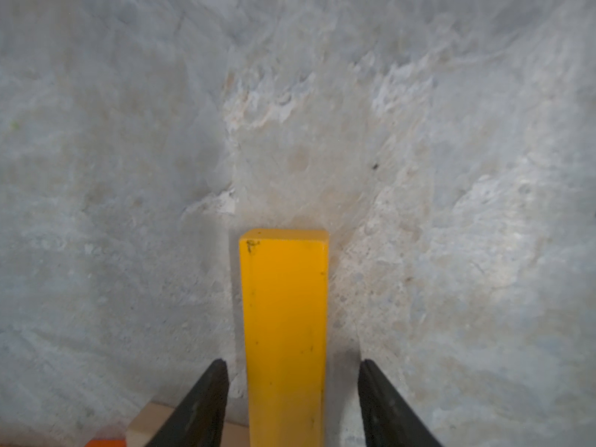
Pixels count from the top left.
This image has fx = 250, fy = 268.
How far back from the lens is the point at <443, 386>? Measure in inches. 3.8 inches.
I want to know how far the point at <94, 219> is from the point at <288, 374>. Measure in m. 0.102 metres.
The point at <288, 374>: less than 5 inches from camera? Yes.
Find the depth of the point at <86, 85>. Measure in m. 0.096 metres.
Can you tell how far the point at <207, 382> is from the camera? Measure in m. 0.078 metres.
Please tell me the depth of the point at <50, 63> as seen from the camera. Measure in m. 0.097 metres.
